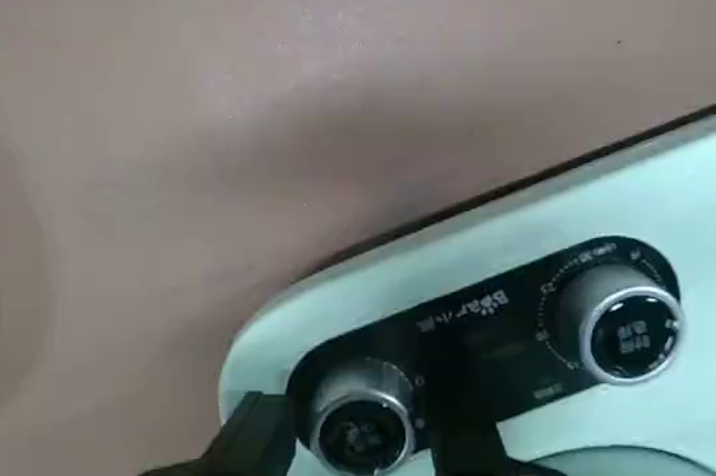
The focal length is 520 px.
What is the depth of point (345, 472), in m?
0.158
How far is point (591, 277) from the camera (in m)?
0.158
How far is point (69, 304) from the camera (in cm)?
21.6
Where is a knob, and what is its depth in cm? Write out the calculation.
Location: (618, 318)
Opposite edges: (571, 282), (667, 364)
Apparent span = √((667 - 571)² + (364 - 282)²) = 126 px
True span ≈ 3.6 cm
Depth = focal length × true span / apparent span = 520 × 3.6 / 126 = 14.9 cm
